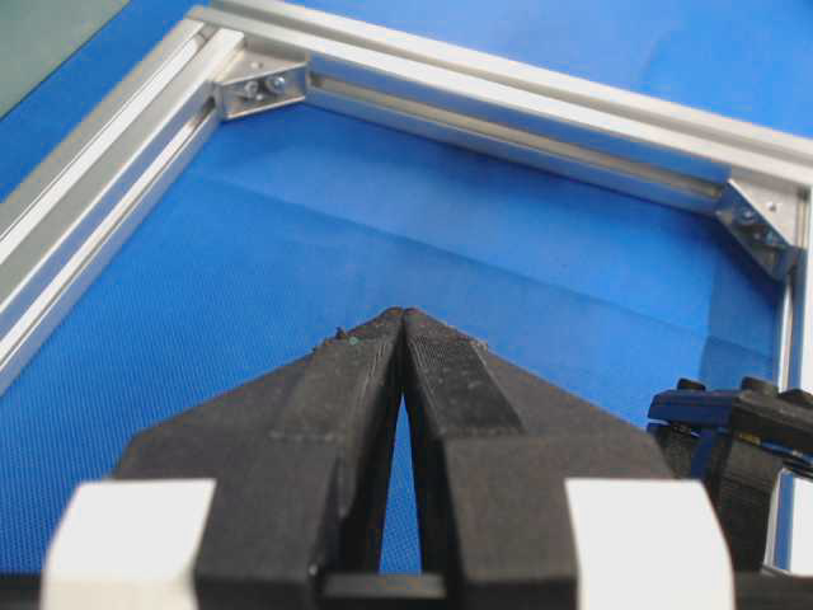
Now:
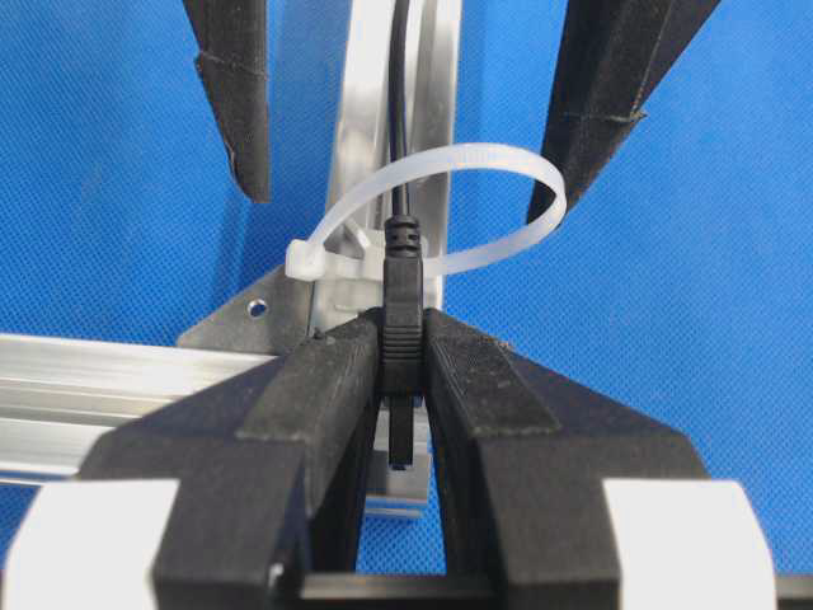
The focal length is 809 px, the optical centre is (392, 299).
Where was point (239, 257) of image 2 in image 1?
out of view
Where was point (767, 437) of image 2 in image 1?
out of view
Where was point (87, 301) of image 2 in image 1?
out of view
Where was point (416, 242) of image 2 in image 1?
out of view
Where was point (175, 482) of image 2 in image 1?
on the gripper
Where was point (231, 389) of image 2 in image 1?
on the gripper
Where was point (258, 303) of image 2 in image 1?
out of view
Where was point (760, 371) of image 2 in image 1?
out of view
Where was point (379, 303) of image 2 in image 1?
out of view
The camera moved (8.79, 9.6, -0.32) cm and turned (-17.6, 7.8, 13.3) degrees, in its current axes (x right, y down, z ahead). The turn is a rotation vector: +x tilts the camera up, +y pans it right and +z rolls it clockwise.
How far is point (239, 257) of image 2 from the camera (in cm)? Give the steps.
Match in image 1: out of view, so can't triangulate
Depth: about 21.6 cm
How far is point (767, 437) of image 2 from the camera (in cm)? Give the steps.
Match in image 1: out of view, so can't triangulate
Depth: about 20.4 cm
